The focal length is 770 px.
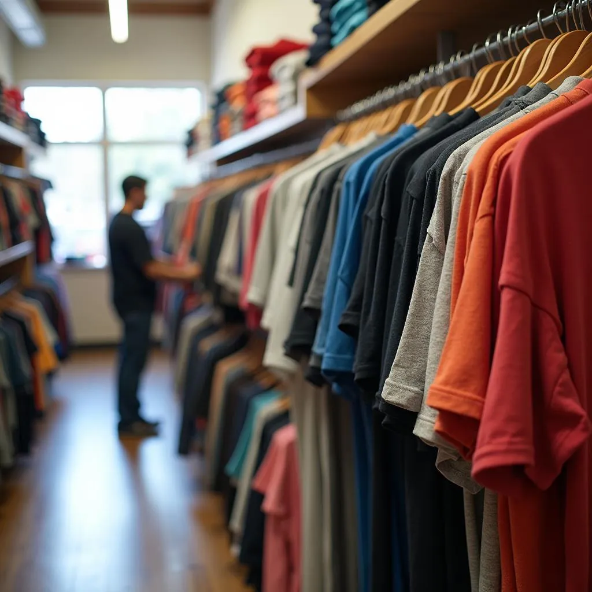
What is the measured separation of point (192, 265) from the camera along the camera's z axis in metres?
4.88

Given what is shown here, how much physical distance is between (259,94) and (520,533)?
10.2ft

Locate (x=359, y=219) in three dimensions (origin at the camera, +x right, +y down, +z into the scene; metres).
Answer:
(0.13, -0.16, 1.60)

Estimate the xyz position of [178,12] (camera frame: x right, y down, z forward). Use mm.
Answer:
(-1312, -3177, 8578)

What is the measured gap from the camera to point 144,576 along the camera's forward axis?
3.21 metres

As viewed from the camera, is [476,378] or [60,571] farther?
[60,571]

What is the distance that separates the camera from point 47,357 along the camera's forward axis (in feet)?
17.1

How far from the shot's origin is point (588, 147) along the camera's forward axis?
109cm

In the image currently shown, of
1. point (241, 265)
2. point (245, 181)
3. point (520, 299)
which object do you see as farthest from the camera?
point (245, 181)

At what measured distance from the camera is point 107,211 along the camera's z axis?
348 inches

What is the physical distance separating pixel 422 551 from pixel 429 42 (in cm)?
140

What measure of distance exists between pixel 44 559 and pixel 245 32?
4.46m

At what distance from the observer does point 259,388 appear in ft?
11.1

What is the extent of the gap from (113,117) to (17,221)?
390cm

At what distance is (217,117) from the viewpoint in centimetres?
559

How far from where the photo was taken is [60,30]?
845cm

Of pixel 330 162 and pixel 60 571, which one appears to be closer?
pixel 330 162

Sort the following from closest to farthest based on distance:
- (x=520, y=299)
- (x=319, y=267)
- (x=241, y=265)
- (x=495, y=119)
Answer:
(x=520, y=299), (x=495, y=119), (x=319, y=267), (x=241, y=265)

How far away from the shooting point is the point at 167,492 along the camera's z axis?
4.23m

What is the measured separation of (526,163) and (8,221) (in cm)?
470

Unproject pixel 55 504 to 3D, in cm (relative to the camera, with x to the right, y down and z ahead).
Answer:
(-128, 111, 406)

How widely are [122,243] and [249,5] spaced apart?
231 cm

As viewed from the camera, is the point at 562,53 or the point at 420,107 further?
the point at 420,107
